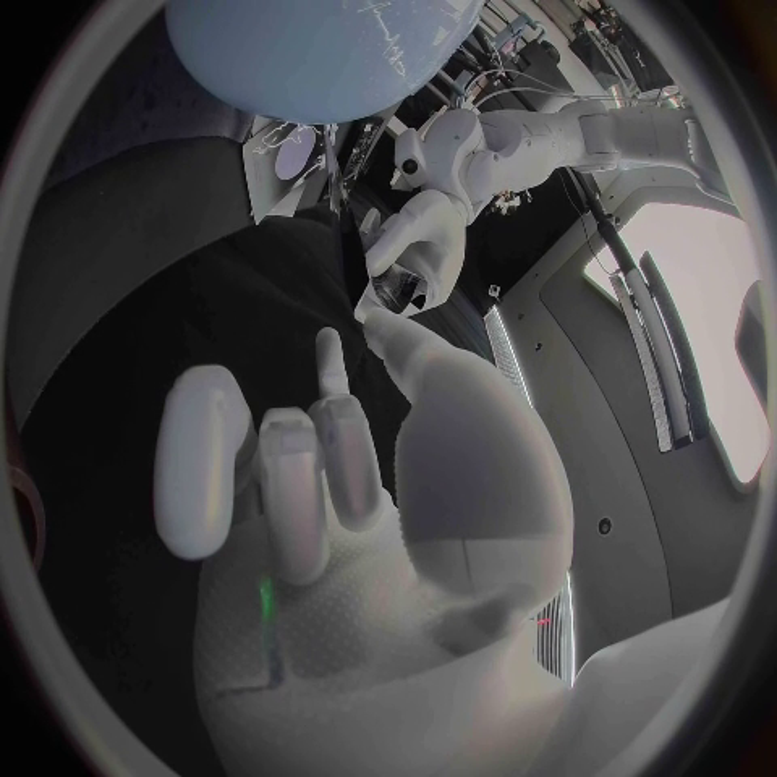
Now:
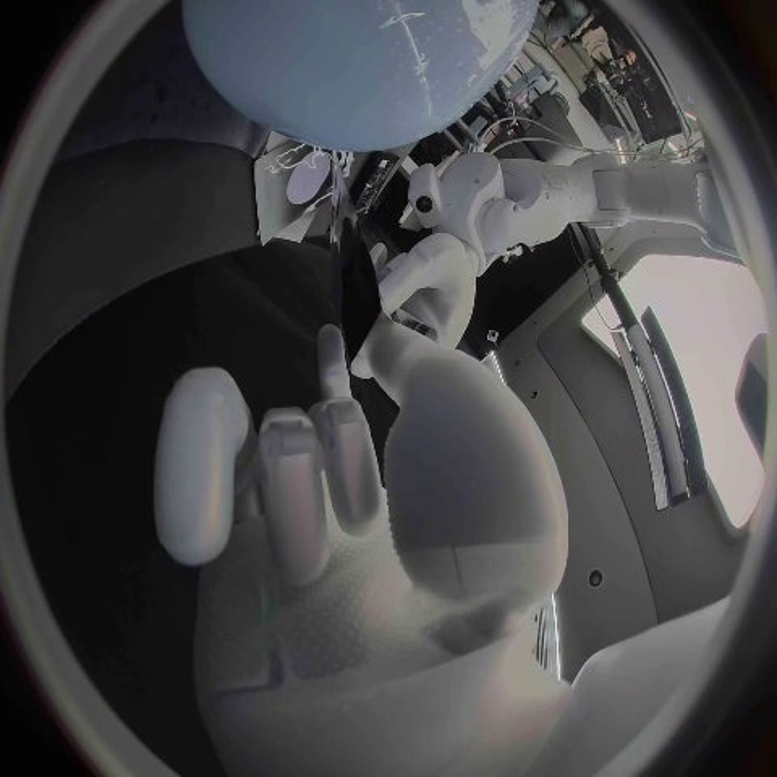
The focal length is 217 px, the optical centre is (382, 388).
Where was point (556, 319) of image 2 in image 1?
[557, 271]
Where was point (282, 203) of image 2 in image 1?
[272, 180]
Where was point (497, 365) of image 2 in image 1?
[501, 320]
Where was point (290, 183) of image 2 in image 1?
[278, 161]
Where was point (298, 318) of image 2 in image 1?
[297, 292]
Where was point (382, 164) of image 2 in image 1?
[367, 128]
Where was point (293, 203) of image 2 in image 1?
[283, 179]
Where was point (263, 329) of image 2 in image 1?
[263, 308]
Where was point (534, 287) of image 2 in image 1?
[534, 238]
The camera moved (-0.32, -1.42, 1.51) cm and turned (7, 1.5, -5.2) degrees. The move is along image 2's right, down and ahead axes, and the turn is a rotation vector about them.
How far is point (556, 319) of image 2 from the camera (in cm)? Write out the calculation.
Match in image 1: (557, 271)
Lens distortion: too large to triangulate
Estimated depth ≈ 180.0 cm
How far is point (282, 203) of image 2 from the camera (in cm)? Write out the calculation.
Match in image 1: (272, 180)
Lens distortion: too large to triangulate
Estimated depth ≈ 27.8 cm
